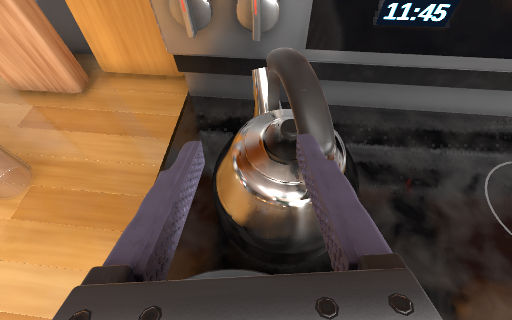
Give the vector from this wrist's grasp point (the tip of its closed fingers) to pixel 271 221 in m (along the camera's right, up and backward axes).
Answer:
(0.020, -0.071, -0.099)

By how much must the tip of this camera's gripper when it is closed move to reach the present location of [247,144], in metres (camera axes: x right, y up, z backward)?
(-0.005, 0.009, -0.105)

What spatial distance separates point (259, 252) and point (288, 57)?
0.22 m

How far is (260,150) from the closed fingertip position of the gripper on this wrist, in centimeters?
9.6

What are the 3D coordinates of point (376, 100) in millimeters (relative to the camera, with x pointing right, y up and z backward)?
(218, 108, -463)

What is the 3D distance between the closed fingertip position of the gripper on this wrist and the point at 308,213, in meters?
0.12

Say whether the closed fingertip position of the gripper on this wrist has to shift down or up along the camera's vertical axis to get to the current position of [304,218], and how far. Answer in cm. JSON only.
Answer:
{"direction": "down", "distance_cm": 6.7}

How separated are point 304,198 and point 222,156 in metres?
0.12

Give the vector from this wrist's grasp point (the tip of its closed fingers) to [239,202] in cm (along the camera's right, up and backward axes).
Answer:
(-1.4, -5.3, -11.0)

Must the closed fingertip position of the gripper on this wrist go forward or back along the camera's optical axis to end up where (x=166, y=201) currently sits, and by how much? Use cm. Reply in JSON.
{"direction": "back", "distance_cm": 6.0}

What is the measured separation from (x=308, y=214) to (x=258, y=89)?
17.2 centimetres

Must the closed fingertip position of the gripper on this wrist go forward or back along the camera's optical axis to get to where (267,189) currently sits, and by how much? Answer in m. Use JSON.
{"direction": "forward", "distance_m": 0.089}

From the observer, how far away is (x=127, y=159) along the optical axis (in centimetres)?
42.5

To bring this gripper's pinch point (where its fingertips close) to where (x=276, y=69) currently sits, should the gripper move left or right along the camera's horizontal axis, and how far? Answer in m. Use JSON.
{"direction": "right", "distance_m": 0.021}

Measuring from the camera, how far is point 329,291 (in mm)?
56

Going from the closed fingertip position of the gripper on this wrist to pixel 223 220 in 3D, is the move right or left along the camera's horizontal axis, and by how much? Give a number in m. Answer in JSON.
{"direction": "left", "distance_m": 0.036}

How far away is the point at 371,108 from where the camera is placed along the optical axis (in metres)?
0.47

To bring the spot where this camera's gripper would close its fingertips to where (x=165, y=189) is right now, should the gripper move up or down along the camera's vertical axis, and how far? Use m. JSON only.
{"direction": "down", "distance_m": 0.020}

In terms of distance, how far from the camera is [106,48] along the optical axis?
501 millimetres

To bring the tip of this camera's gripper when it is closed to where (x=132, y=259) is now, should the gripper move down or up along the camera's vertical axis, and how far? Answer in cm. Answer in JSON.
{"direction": "down", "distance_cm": 3.8}
